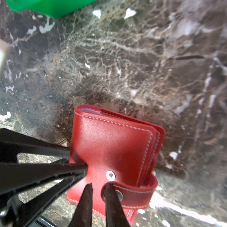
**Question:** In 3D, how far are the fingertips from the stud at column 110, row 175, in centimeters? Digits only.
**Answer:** 2.4

